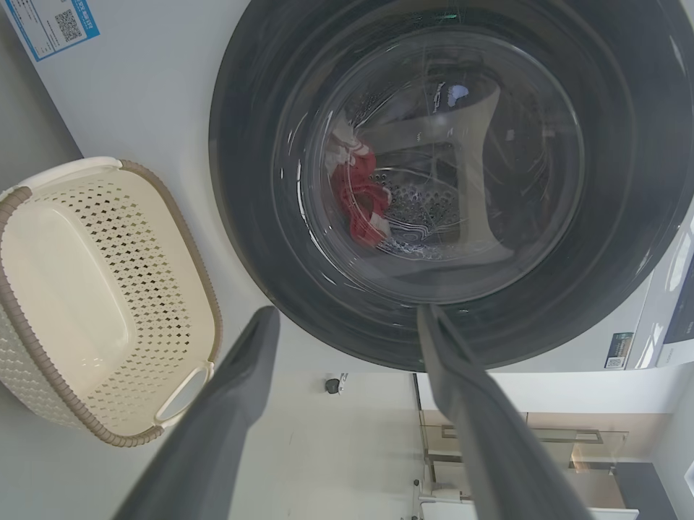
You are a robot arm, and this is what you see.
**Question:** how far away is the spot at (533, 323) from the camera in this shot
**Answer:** 39.7 centimetres

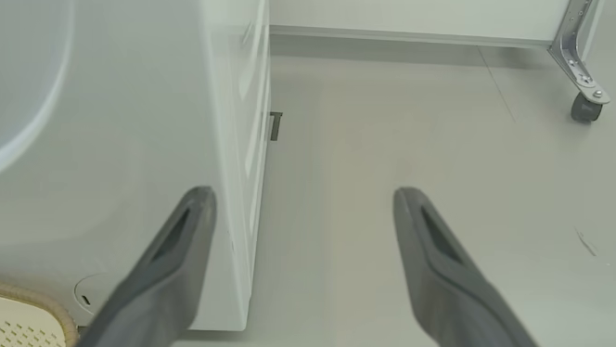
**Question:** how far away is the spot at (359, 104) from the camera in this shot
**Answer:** 81.7 centimetres

